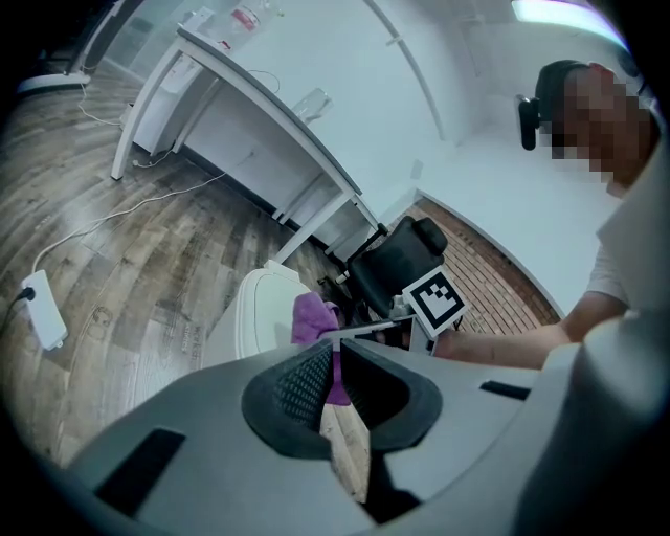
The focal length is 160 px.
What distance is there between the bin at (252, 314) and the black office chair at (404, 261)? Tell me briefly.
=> Approximately 47.7 inches.
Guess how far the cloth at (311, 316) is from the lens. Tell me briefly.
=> Depth: 8.6 inches.
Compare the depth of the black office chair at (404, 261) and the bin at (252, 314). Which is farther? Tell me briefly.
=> The black office chair.
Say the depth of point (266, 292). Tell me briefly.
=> Estimated at 12.1 inches.
